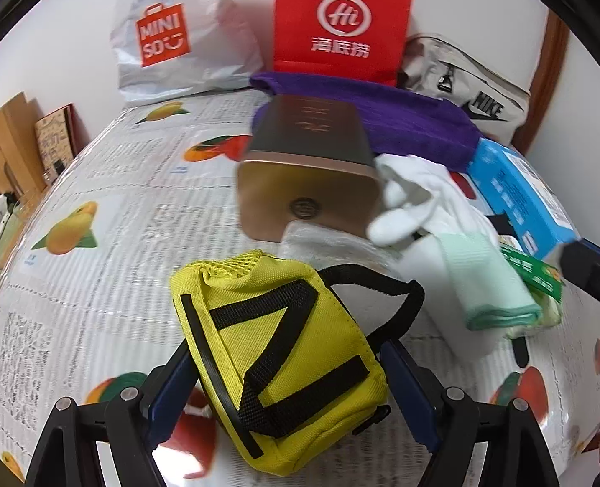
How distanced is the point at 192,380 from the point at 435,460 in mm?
91

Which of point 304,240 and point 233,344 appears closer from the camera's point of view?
point 233,344

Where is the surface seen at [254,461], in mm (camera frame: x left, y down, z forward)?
(16, 79, 68)

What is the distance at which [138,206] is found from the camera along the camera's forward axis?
7.25 inches

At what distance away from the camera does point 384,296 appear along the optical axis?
0.129 m

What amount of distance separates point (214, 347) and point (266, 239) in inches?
3.62

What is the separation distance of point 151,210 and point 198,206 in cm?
4.1

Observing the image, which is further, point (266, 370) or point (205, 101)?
point (205, 101)

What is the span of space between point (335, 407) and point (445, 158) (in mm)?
286

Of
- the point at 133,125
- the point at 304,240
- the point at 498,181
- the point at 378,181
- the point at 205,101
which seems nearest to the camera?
the point at 378,181

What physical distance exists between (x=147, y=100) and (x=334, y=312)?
459 mm

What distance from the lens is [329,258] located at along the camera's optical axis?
151 mm

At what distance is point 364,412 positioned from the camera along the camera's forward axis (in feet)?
0.279

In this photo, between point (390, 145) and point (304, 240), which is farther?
point (390, 145)

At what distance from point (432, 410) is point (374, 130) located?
24.1 cm

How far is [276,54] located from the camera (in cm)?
36.6

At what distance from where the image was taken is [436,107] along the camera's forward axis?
1.251 feet

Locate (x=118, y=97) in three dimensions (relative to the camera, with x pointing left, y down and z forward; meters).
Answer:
(0.443, -0.387, 0.448)

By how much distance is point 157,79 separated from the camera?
0.305m

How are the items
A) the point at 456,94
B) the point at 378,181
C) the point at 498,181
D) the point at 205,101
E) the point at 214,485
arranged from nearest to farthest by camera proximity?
the point at 214,485 → the point at 378,181 → the point at 498,181 → the point at 205,101 → the point at 456,94

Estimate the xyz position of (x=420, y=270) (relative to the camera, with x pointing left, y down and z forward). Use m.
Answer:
(-0.069, 0.014, 0.137)

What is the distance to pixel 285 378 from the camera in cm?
8.8

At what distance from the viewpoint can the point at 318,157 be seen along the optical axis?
13.3 centimetres
